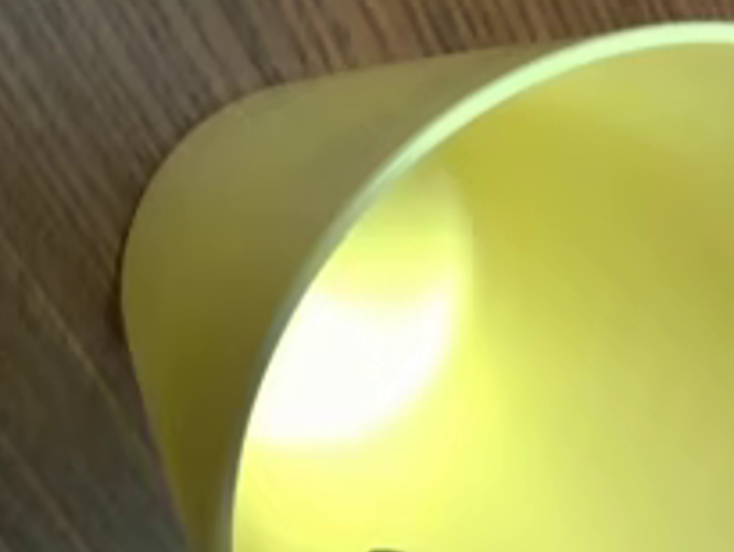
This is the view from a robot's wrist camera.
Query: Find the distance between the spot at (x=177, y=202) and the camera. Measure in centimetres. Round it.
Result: About 15 centimetres
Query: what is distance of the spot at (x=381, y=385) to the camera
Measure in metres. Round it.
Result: About 0.18 metres
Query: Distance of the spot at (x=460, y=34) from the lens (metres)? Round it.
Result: About 0.18 metres
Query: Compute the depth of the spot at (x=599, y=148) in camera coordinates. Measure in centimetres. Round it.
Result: About 14 centimetres
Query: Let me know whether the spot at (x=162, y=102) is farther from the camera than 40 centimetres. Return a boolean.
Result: False
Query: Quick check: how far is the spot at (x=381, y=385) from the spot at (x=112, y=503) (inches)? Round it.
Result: About 2 inches
